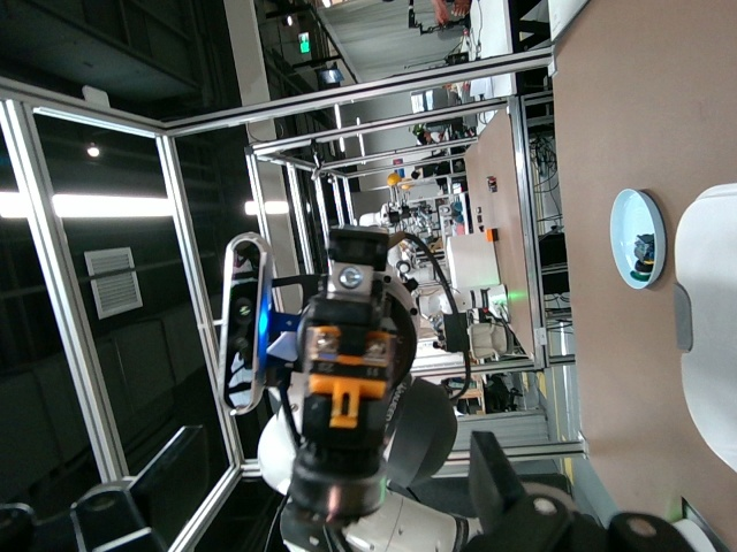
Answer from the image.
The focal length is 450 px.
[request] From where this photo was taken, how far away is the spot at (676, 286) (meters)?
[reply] 0.415 m
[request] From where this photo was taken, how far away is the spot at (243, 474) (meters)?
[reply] 1.589 m
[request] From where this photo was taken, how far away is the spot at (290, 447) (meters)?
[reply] 0.494 m
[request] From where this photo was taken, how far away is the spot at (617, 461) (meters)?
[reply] 1.098 m
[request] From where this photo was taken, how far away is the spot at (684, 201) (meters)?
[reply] 0.657 m
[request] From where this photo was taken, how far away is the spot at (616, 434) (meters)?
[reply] 1.084 m
